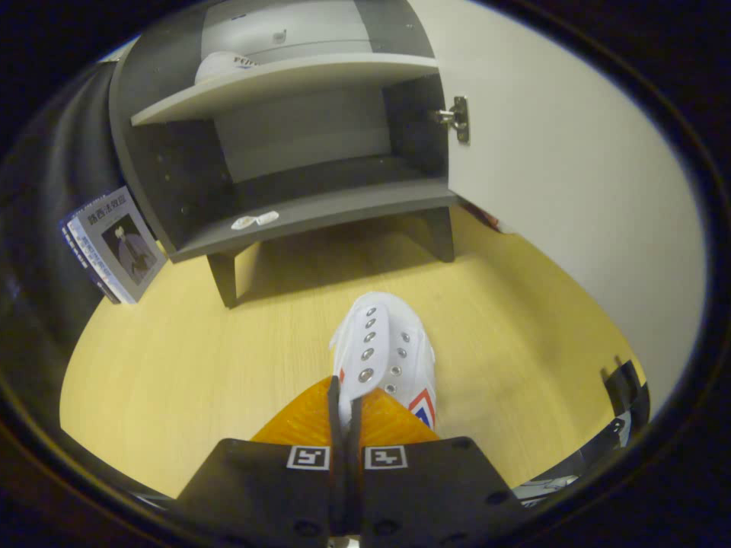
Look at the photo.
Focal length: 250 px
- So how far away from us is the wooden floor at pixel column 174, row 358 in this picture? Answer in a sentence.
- The wooden floor at pixel column 174, row 358 appears at a camera distance of 25.1 centimeters.
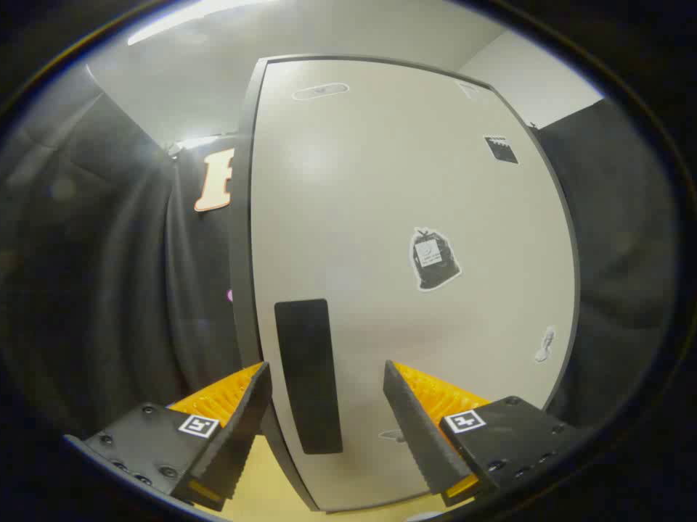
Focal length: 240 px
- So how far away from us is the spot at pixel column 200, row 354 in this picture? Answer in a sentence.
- The spot at pixel column 200, row 354 appears at a camera distance of 69.7 centimeters.
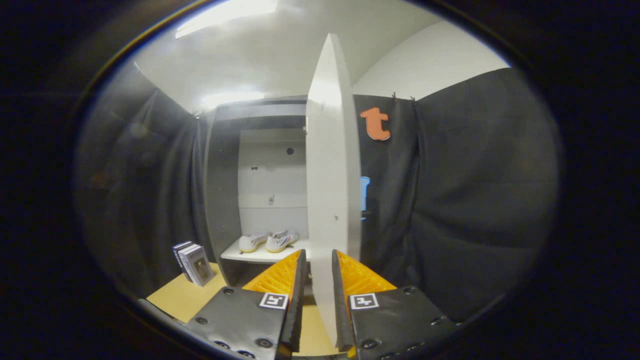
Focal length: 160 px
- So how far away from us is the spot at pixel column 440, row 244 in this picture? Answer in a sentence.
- The spot at pixel column 440, row 244 appears at a camera distance of 70.5 centimeters.
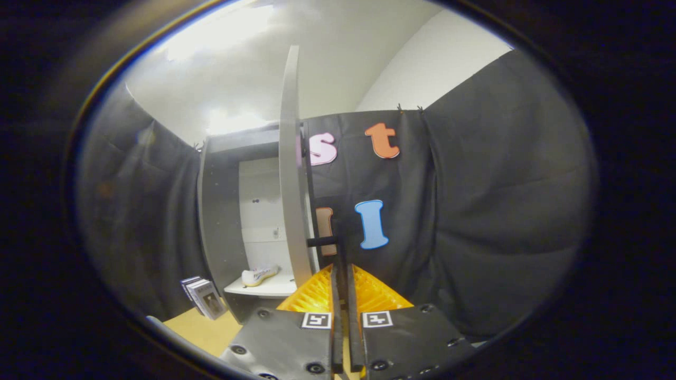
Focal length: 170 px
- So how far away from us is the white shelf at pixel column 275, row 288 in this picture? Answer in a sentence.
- The white shelf at pixel column 275, row 288 appears at a camera distance of 48.2 centimeters.
